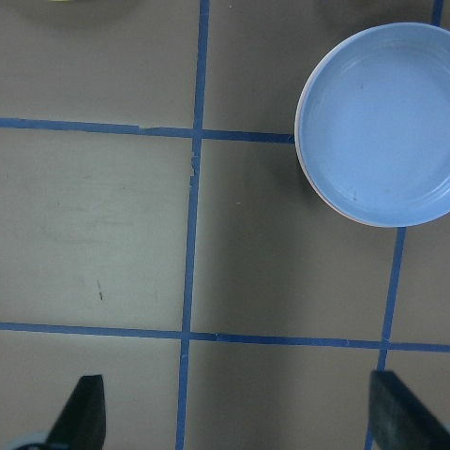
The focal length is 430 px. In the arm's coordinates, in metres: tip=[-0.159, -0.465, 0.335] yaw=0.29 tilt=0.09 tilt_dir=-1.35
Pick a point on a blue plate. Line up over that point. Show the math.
Blue plate: at (397, 116)
Where the gripper would land: (213, 217)
Offset right in the picture ≈ 0.198 m
Offset up in the picture ≈ 0.110 m
Picture right, in the arm's axes = (cos(yaw), sin(yaw)) = (cos(0.29), sin(0.29)) = (0.958, 0.286)
Picture up, in the arm's axes = (-sin(yaw), cos(yaw)) = (-0.286, 0.958)
Move = offset right * picture right + offset up * picture up = 0.198 * (0.958, 0.286) + 0.110 * (-0.286, 0.958) = (0.158, 0.162) m
Target = tip + move = (-0.159, -0.465) + (0.158, 0.162) = (-0.001, -0.303) m
Length of the move = sqrt(0.158^2 + 0.162^2) = 0.226 m
Lined up already (within 0.02 m)? 0.226 >= 0.02, so no
